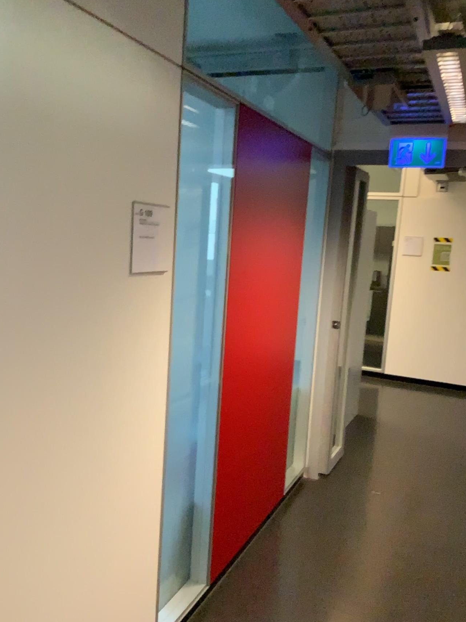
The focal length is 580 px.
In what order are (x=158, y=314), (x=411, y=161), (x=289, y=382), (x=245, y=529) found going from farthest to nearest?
1. (x=411, y=161)
2. (x=289, y=382)
3. (x=245, y=529)
4. (x=158, y=314)

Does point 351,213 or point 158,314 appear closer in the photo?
point 158,314

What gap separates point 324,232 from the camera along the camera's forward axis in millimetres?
3834

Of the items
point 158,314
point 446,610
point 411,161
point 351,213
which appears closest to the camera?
point 158,314

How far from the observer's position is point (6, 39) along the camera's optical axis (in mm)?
1200

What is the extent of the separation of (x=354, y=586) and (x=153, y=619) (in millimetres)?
1120

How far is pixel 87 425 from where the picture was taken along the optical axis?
5.30ft

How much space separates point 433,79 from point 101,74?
58.9 inches

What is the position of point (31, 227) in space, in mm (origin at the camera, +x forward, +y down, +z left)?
(1317, -191, 460)

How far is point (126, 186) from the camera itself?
65.7 inches

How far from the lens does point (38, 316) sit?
1.38 m

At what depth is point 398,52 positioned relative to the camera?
2154 millimetres

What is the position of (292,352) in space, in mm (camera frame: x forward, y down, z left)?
(3349, 237, -338)

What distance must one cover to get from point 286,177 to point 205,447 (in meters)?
1.35

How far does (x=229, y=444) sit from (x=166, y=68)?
162 cm

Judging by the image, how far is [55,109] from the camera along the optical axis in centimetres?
135

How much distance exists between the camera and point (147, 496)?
6.53 feet

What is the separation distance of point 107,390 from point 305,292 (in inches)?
86.9

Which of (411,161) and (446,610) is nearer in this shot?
(446,610)

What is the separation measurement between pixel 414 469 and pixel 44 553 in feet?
10.8

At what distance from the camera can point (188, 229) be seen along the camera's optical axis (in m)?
2.36

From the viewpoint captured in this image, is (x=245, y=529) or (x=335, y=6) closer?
(x=335, y=6)

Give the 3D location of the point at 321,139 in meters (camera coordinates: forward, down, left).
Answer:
(3.71, -1.09, -0.56)
